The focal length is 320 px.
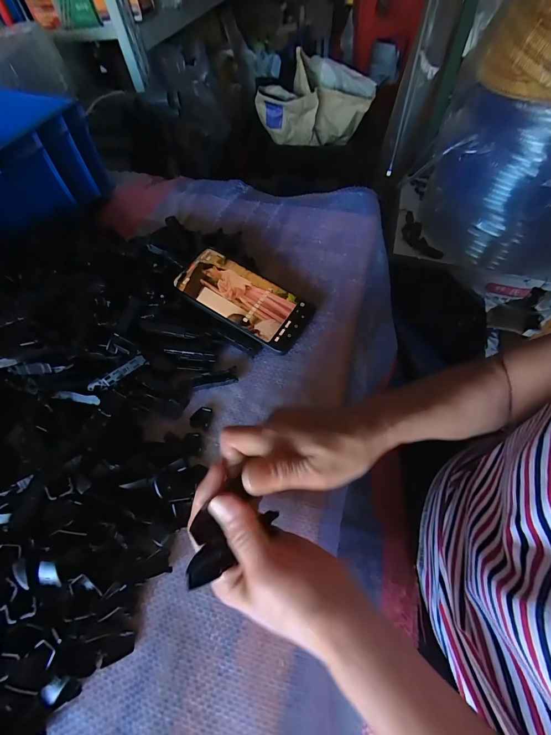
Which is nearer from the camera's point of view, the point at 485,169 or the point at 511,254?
the point at 485,169

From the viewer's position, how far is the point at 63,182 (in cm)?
47.2

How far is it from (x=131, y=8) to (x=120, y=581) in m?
1.036

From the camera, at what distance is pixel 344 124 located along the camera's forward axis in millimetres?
1006

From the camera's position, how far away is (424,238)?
2.576 feet

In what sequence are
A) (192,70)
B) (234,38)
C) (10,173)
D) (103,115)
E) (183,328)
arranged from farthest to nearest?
(234,38) → (192,70) → (103,115) → (10,173) → (183,328)

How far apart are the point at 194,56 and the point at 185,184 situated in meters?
0.676

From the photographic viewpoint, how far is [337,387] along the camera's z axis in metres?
0.335

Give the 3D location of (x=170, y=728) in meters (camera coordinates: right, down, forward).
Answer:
(-0.069, 0.238, 0.209)

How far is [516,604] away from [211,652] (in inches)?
8.09

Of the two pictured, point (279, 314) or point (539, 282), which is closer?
point (279, 314)

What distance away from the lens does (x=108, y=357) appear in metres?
0.326

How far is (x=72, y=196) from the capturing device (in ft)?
1.604

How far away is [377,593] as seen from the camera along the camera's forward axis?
1.026 feet

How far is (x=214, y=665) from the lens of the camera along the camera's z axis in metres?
0.226

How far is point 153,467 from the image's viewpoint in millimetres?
289

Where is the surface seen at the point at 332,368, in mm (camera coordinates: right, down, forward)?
(63, 2, 349)

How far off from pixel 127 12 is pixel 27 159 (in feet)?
1.762

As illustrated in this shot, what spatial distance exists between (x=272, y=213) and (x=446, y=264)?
494mm

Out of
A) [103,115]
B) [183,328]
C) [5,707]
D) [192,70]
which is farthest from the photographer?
[192,70]

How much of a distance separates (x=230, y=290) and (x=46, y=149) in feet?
1.106

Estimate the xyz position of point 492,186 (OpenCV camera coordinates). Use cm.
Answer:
(44.8, -37.5, 65.7)
